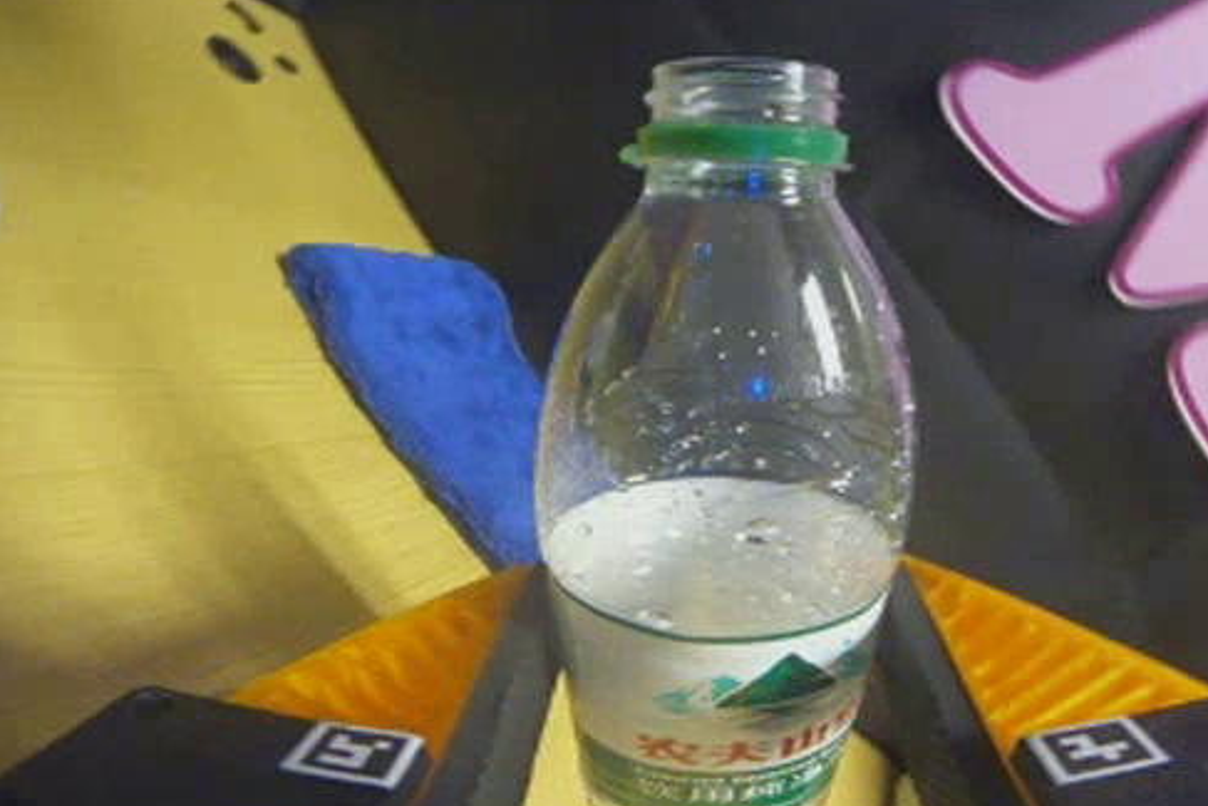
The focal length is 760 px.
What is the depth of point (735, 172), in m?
0.11
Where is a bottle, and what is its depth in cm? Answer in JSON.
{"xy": [728, 370], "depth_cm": 10.6}
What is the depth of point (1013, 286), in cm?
41.4
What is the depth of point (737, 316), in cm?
10.7
